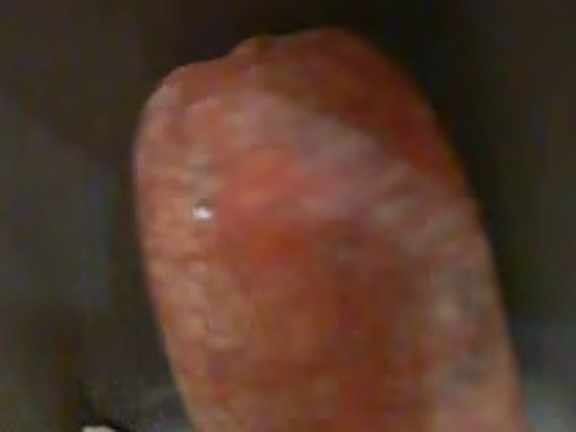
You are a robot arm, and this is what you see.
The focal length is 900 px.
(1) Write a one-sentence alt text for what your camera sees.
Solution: A close-up of a rounded, reddish-orange object against a dark background.
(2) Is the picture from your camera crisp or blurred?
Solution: Blurred
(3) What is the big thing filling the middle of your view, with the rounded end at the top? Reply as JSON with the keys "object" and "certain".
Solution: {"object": "reddish-orange thing with a rounded end and a slightly wrinkled surface", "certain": false}
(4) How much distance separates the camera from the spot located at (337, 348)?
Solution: about 6.5 centimetres
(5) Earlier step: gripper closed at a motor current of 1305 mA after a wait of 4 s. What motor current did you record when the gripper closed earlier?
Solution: The motor current recorded when the gripper closed was 1305 mA.
